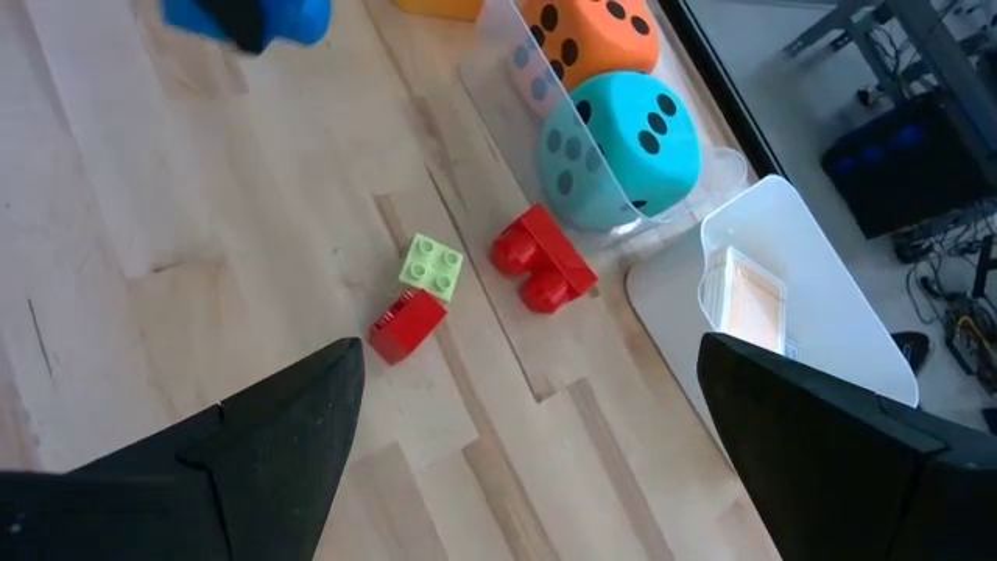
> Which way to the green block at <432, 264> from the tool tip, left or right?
left
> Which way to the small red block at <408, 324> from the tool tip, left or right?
left
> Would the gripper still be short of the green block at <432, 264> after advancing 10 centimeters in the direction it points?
yes
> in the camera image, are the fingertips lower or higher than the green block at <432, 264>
lower
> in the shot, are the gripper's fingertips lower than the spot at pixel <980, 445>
no
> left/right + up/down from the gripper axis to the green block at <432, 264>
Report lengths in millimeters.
left 48 millimeters, then down 38 millimeters
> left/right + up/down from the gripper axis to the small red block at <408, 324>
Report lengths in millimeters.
left 56 millimeters, then down 57 millimeters
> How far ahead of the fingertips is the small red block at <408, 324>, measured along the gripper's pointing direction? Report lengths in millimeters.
about 137 millimeters
